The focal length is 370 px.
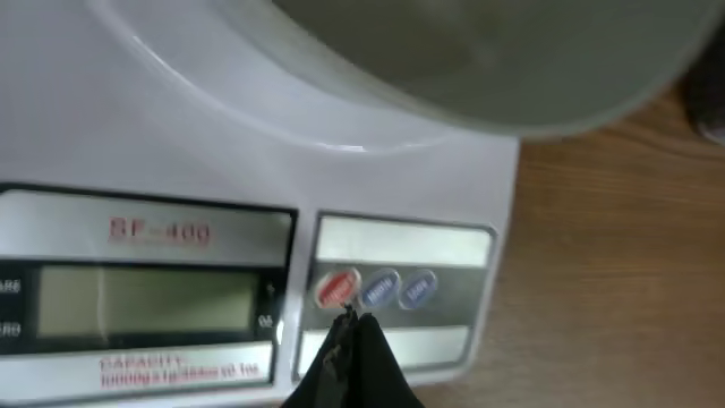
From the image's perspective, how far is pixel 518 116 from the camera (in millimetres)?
56

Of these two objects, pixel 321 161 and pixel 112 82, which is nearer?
pixel 112 82

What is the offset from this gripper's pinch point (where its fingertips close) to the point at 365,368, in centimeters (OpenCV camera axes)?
(0.1, -0.5, -3.0)

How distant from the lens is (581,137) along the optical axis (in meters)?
0.180

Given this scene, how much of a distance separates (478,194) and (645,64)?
0.070 m

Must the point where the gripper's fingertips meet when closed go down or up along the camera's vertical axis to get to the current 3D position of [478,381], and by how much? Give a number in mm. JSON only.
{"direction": "down", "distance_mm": 46}

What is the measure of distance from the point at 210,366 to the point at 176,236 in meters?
0.040

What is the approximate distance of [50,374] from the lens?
90 millimetres

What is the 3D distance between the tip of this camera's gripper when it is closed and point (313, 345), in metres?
0.027

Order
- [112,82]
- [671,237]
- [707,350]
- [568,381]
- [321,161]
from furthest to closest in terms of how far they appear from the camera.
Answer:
[707,350]
[671,237]
[568,381]
[321,161]
[112,82]

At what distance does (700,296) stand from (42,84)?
33.4cm

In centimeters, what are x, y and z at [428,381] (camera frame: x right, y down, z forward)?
(2.5, 6.6, 13.7)

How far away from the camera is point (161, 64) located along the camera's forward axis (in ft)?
0.281

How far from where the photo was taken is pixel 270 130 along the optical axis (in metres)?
0.097

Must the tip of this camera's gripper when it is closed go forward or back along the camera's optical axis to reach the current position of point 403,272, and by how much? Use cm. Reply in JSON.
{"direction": "forward", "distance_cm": 2.8}

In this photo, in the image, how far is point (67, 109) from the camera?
0.269ft

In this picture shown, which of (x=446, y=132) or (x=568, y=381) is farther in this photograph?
(x=568, y=381)

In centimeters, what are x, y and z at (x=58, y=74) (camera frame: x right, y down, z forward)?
(-6.8, -2.9, 8.1)

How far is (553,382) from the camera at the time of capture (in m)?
0.184

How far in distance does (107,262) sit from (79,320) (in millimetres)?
16

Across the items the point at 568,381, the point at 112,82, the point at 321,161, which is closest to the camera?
the point at 112,82

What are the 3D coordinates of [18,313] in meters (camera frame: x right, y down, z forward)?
(-0.080, 0.025, 0.085)

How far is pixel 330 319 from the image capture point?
0.116 m

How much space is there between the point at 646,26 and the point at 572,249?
137 millimetres

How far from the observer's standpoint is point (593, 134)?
183mm

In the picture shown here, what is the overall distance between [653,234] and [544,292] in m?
0.088

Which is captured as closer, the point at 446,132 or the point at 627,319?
the point at 446,132
